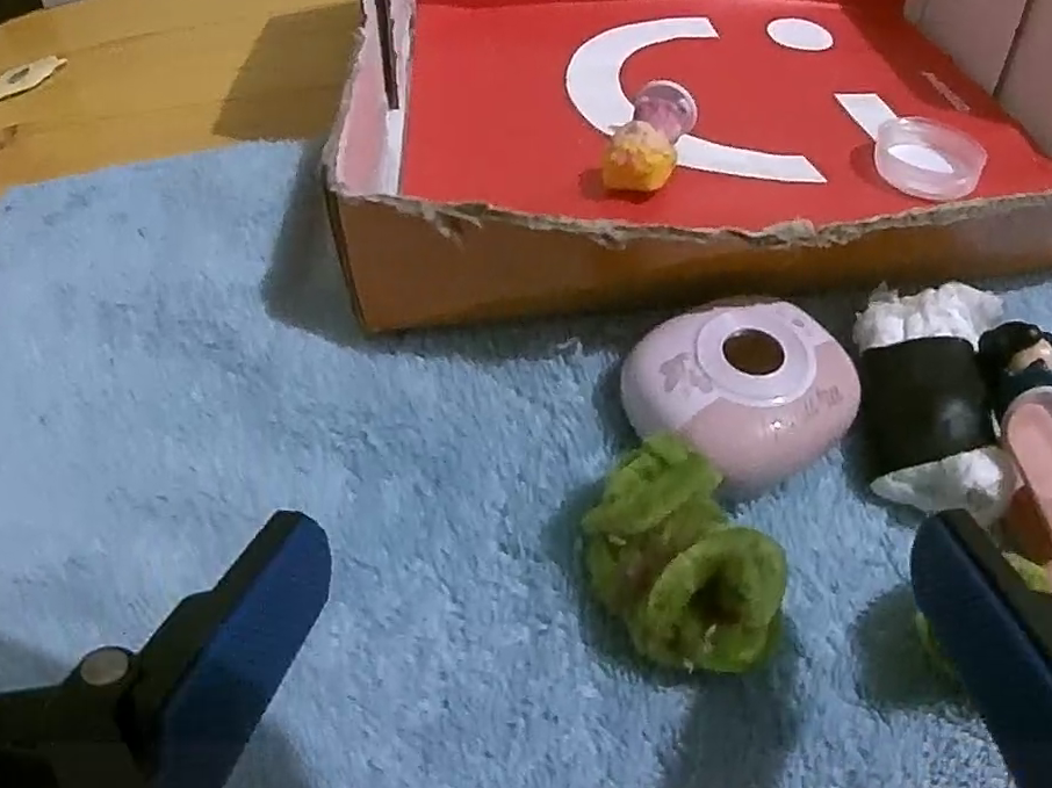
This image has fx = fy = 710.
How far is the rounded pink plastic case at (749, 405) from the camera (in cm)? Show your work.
Actual size ≈ 4.3 cm
Opposite edges: (684, 313), (797, 471)
Apparent size = √((797 − 684)² + (471 − 313)²) = 194 px
Depth = focal length × actual size / apparent size = 710 × 4.3 / 194 = 15.7 cm
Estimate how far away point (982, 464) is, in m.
0.139
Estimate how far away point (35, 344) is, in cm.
16.1
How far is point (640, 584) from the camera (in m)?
0.120
